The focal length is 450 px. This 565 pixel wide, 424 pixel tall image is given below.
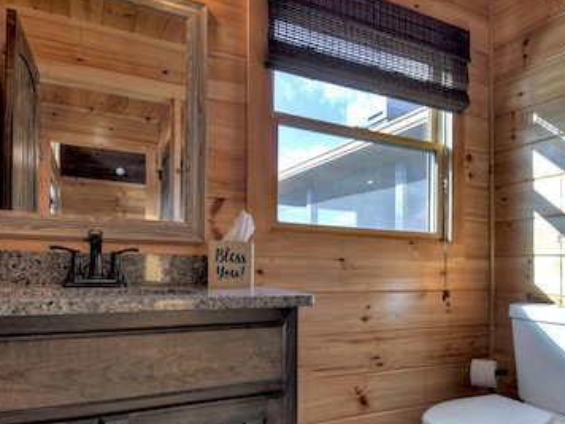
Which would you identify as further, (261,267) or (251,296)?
(261,267)

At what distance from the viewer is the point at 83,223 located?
5.07ft

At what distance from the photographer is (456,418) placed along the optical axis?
1.44 metres

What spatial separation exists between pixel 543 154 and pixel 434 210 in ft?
1.77

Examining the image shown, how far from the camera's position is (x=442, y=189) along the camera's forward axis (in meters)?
2.11

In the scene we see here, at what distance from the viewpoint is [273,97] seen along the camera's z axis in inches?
72.3

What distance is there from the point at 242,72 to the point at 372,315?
111 cm

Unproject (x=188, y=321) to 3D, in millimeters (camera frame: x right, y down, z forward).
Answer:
(-219, 263, 1075)

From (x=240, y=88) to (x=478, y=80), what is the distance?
1241 millimetres

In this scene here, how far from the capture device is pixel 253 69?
1794mm

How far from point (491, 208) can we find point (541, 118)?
1.56 ft

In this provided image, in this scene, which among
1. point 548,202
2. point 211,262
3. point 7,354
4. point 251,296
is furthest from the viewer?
point 548,202

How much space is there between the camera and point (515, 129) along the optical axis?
2.10 metres

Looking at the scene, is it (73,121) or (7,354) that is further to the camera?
(73,121)

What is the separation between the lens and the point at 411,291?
1.95 meters

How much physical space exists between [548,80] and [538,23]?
287 mm

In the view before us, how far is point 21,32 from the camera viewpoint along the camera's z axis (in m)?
1.57

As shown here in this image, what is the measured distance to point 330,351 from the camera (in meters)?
1.78

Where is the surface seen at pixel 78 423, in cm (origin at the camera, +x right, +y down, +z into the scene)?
(-43, 45, 98)

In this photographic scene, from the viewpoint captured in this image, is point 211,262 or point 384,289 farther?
point 384,289

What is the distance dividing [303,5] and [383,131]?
62 cm

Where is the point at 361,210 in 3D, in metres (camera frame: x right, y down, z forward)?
(0.35, 0.00, 1.96)

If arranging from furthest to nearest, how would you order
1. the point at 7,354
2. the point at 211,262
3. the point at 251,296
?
the point at 211,262 → the point at 251,296 → the point at 7,354
